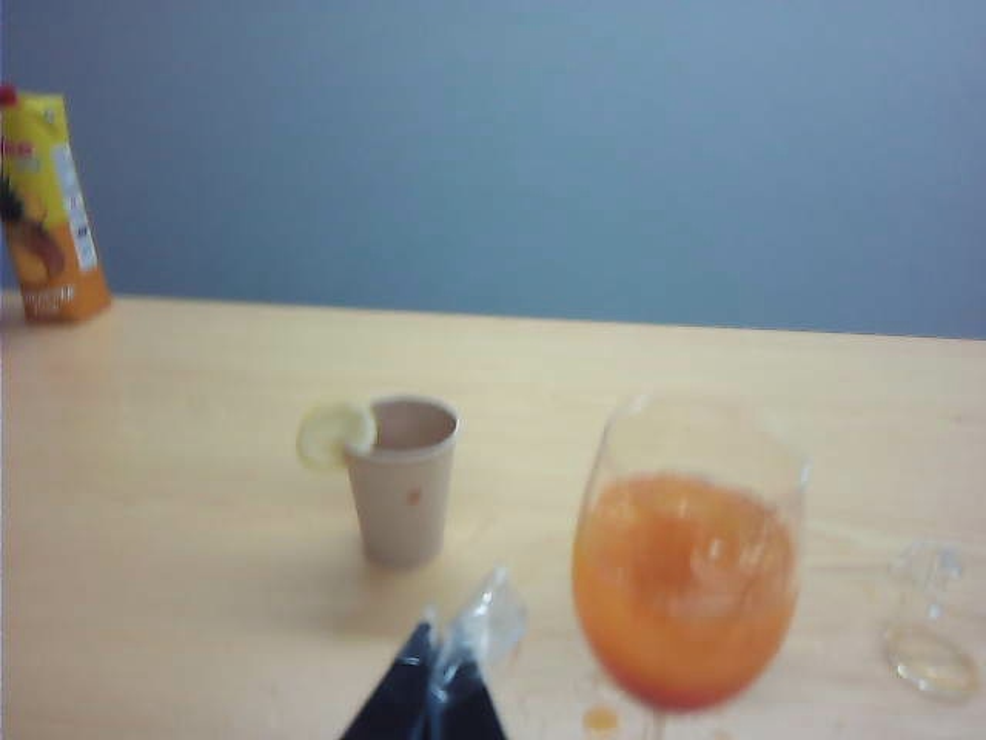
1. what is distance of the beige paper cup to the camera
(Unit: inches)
16.4
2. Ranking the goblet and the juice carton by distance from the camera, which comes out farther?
juice carton
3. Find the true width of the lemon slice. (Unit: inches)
1.8
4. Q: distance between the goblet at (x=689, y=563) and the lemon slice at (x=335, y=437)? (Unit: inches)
9.8
